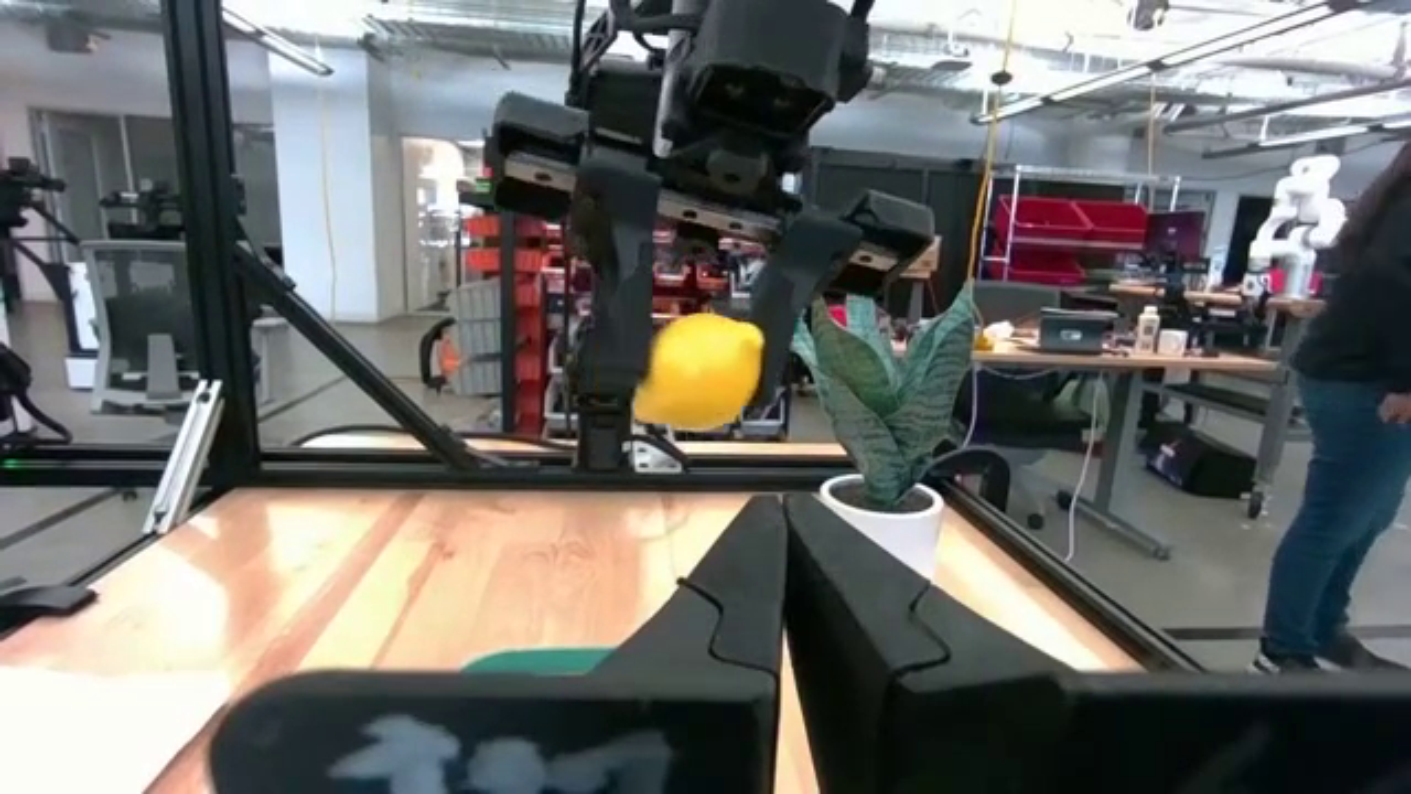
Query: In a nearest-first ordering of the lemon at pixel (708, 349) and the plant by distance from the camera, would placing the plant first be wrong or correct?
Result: wrong
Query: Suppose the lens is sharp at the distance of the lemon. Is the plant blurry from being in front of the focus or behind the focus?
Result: behind the focus
